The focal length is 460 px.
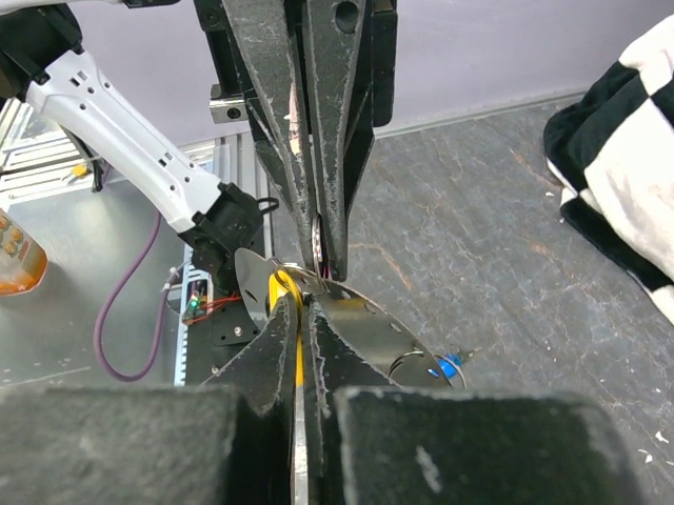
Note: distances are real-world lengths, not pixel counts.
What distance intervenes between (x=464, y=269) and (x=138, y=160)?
395 millimetres

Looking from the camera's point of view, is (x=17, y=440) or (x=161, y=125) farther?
(x=161, y=125)

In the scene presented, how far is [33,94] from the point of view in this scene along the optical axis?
1.262 feet

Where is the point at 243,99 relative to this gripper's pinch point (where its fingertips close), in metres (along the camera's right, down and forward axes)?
(-0.025, -0.078, 0.029)

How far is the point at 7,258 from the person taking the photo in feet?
1.89

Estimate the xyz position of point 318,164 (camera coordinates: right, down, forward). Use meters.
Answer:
(-0.006, -0.028, 0.143)

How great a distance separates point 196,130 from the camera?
782 mm

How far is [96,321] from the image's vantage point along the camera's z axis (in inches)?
23.05

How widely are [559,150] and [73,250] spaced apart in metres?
0.72

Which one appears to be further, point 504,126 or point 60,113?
point 504,126

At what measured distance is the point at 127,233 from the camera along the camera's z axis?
68.0 cm

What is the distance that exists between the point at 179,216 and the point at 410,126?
1.427ft

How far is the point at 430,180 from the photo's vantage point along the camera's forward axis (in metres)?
0.67

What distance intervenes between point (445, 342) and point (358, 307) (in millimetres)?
399

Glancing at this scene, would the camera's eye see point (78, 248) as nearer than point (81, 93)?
No

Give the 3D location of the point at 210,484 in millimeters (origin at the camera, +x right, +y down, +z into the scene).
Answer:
(-8, 15, 29)

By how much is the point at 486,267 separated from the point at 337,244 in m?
0.46

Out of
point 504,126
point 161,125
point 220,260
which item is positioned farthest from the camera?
point 161,125

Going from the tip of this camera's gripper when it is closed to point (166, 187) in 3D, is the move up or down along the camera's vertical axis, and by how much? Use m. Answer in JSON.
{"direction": "up", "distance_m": 0.083}

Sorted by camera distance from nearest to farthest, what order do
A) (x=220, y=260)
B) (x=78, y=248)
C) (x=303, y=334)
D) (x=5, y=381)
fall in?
(x=303, y=334) → (x=220, y=260) → (x=5, y=381) → (x=78, y=248)

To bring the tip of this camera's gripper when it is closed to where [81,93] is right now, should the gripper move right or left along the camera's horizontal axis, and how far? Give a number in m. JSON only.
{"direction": "left", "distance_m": 0.224}

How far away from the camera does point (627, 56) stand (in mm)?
595

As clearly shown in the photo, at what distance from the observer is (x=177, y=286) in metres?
0.60

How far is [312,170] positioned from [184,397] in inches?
4.61

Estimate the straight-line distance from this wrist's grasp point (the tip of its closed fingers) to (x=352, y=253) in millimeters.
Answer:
461

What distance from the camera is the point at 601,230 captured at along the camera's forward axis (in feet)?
1.85

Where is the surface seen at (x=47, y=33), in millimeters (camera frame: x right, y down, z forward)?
(-256, -195, 384)
